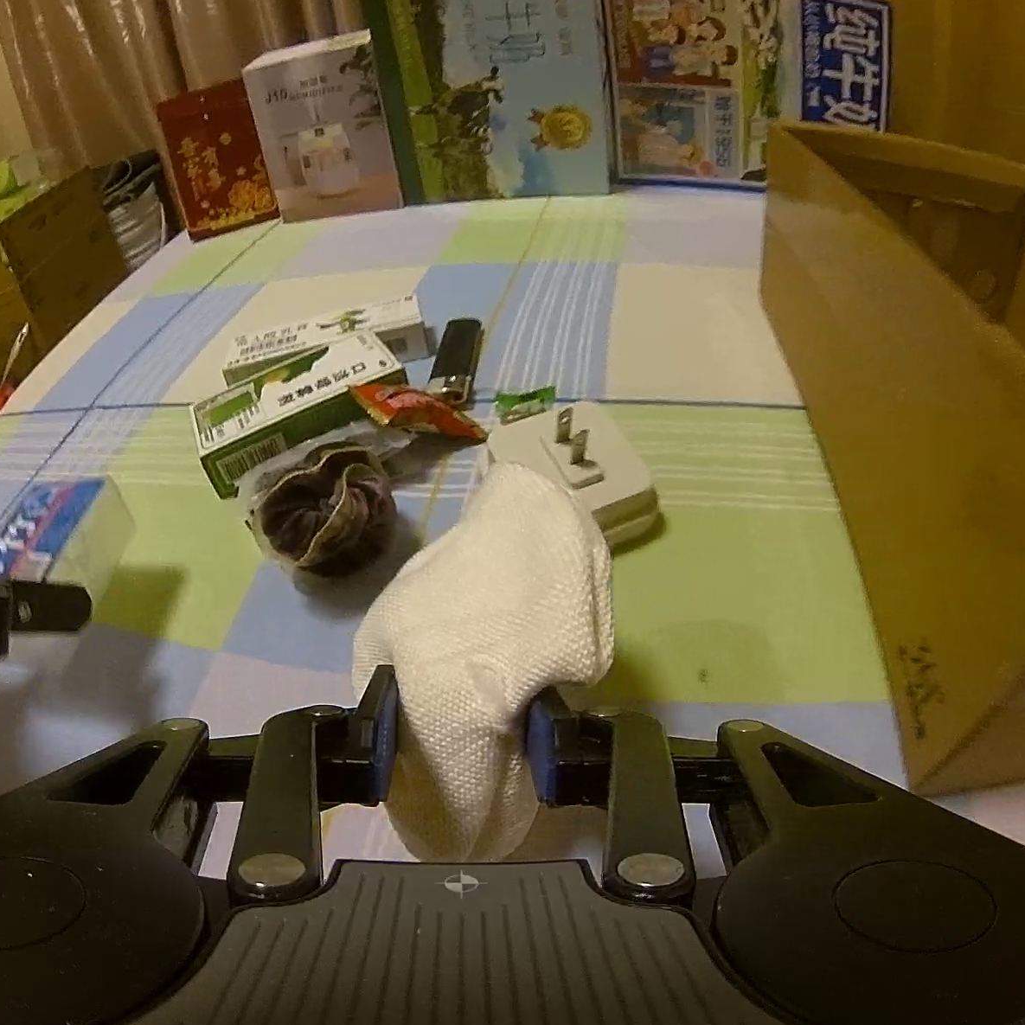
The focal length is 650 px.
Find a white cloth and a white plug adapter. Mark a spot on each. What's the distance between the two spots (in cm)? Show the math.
White cloth: pixel (502, 611), depth ≈ 12.9 cm
White plug adapter: pixel (574, 443), depth ≈ 25.6 cm
Difference across the image ≈ 6.3 cm
Depth difference = 25.6 - 12.9 = 12.7 cm
Total distance = sqrt(difference across the image^2 + depth difference^2) = sqrt(6.3^2 + 12.7^2) = 14.2 cm
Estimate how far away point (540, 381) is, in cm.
35.3
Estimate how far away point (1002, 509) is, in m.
0.122
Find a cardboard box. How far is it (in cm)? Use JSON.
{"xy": [964, 318], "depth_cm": 13.1}
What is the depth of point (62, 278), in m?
1.068
